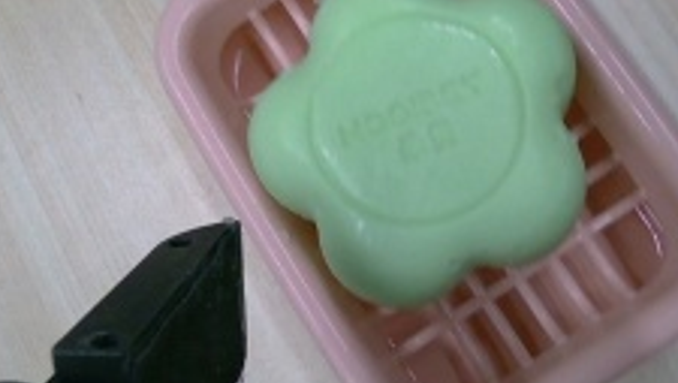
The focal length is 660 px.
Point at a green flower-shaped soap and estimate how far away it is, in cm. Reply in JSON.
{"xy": [423, 134], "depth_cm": 11.8}
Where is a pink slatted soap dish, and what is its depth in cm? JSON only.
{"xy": [652, 260], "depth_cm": 14.5}
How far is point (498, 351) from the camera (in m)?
0.150
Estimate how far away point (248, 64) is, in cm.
15.7
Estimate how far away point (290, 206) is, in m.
0.128
